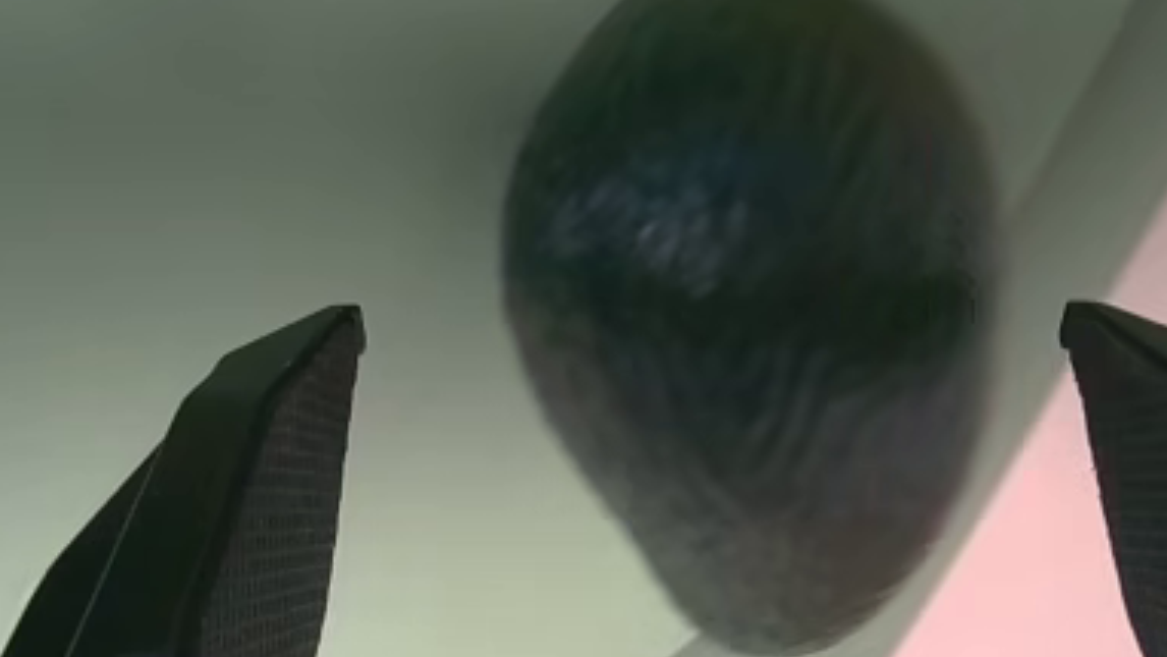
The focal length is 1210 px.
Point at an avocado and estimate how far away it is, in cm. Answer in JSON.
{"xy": [753, 294], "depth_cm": 12.6}
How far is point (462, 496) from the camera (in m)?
0.165
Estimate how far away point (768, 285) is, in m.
0.126
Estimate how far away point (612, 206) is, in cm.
13.1
